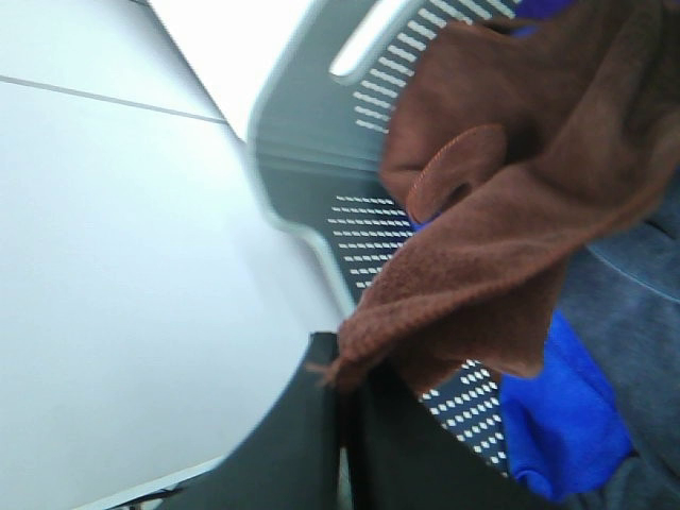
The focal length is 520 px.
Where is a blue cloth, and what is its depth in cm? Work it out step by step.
Location: (563, 415)
Opposite edges: (507, 448), (606, 380)
Span in pixels = sqrt((606 - 507)**2 + (448 - 380)**2) = 120 px
Physical span ~ 7.8 cm
Distance from the camera = focal length * physical span / span in pixels = 520 * 7.8 / 120 = 33.8 cm
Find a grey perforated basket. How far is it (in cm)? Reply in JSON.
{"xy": [309, 137], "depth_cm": 39.1}
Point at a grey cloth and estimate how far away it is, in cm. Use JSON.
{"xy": [627, 299], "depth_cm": 32.9}
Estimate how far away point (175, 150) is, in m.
0.600
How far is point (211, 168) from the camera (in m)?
0.614
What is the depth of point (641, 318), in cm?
32.5
